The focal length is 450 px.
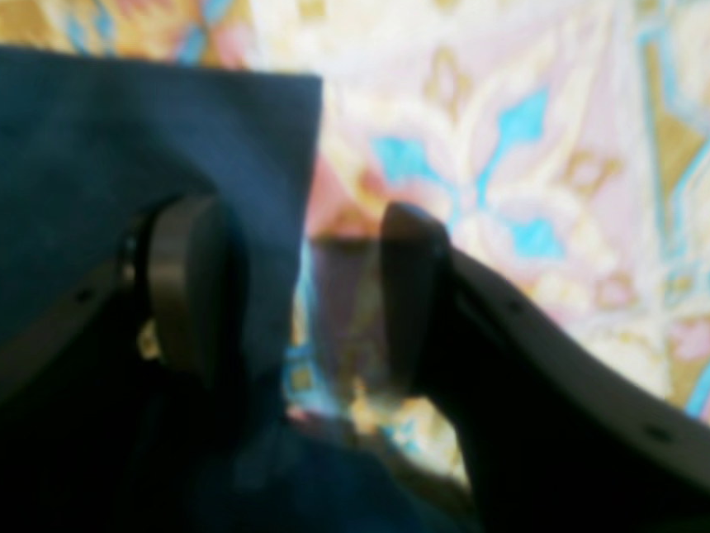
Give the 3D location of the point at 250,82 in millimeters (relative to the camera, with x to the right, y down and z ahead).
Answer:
(-26, -45, 108)

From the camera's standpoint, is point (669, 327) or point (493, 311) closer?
point (493, 311)

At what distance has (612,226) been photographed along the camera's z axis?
0.128m

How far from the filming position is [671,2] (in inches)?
4.81

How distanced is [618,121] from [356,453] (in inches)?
4.33

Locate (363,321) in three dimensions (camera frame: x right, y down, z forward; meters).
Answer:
(0.002, 0.015, 0.123)

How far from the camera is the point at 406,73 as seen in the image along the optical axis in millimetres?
116

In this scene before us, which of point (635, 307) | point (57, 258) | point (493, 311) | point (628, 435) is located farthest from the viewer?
point (635, 307)

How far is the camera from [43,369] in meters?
0.059

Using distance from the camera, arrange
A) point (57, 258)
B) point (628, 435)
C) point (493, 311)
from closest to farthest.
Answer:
1. point (628, 435)
2. point (493, 311)
3. point (57, 258)

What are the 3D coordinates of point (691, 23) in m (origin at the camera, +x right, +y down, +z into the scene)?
(0.083, -0.061, 0.123)

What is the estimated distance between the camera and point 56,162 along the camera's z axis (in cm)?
9.6

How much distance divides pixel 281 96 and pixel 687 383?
0.134 metres

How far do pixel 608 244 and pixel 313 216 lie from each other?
78 millimetres

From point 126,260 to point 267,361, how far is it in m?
0.049

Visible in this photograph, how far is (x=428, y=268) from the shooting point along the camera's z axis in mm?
88

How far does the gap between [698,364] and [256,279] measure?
12.2 cm

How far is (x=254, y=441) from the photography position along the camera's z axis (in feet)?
0.356

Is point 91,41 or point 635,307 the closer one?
point 91,41

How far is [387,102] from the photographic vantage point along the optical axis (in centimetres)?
11.6

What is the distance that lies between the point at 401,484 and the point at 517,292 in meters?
0.073

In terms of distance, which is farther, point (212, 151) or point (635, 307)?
point (635, 307)

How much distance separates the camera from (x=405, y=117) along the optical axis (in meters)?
0.117
